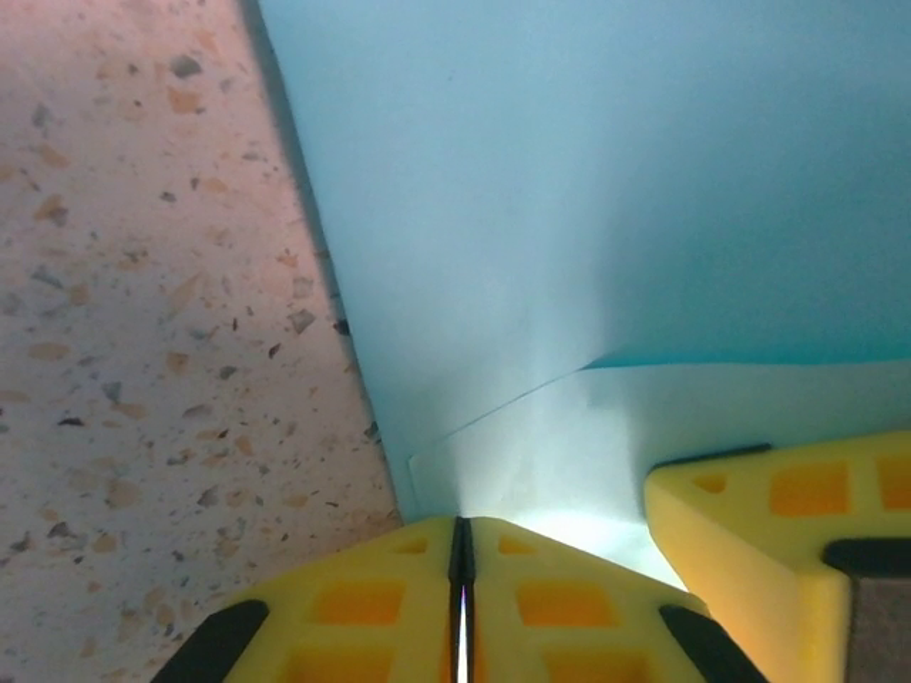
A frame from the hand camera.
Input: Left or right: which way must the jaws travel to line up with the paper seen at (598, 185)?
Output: Right
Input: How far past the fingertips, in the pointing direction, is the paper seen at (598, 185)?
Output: 0.8 inches
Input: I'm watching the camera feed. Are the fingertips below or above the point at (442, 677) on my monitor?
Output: Above
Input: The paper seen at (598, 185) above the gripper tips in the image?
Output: Yes
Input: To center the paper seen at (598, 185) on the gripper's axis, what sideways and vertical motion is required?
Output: Right 0.8 inches, up 2.2 inches
